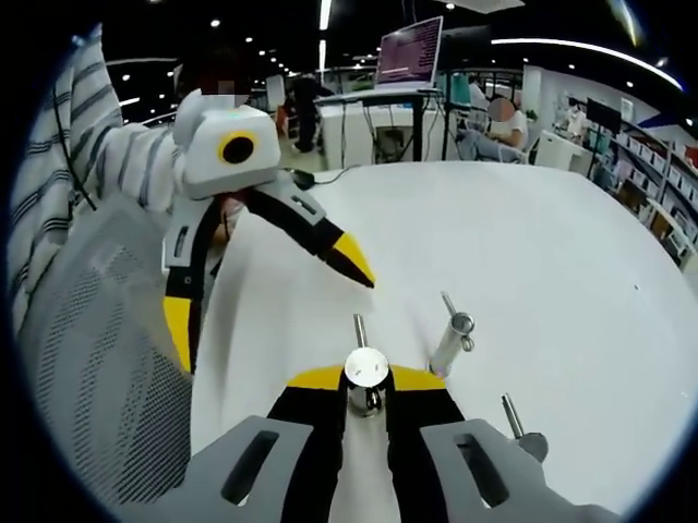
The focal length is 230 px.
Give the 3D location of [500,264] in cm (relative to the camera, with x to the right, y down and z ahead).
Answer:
(15.7, -0.1, 22.6)

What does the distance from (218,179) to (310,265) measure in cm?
13.2

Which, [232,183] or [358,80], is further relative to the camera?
[358,80]

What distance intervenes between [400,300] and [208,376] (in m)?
0.18

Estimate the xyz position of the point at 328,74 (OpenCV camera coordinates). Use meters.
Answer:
(-0.708, -4.267, 3.829)

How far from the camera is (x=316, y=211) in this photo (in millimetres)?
187

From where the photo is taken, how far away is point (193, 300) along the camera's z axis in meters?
0.12

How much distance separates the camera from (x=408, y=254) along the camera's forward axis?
0.809 feet

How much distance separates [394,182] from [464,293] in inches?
10.39

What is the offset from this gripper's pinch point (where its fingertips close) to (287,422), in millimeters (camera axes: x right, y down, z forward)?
(-27, -12, -67)

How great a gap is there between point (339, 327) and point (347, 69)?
5.70 meters

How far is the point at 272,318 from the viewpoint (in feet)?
0.63

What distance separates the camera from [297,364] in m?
0.16

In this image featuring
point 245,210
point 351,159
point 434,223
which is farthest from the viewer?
point 351,159

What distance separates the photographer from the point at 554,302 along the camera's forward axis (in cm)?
17.8

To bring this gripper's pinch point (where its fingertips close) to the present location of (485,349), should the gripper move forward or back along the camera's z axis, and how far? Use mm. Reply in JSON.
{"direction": "forward", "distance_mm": 31}

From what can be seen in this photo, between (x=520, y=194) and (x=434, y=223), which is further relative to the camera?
(x=520, y=194)

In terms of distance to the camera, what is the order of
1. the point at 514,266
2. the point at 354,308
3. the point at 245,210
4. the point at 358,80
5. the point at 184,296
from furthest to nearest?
the point at 358,80, the point at 245,210, the point at 514,266, the point at 354,308, the point at 184,296

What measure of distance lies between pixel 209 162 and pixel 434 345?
0.21 meters

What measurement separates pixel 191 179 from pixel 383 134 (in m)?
2.22

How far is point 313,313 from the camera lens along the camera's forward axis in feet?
0.64

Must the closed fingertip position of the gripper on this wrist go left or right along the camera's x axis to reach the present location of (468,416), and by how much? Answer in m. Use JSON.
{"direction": "right", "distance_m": 0.069}

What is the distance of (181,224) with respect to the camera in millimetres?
130

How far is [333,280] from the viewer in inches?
8.81

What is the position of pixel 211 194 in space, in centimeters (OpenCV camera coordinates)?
(-11.3, -5.4, 14.3)

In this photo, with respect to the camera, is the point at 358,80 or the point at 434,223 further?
the point at 358,80

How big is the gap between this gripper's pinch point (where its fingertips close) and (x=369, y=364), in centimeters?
3.2
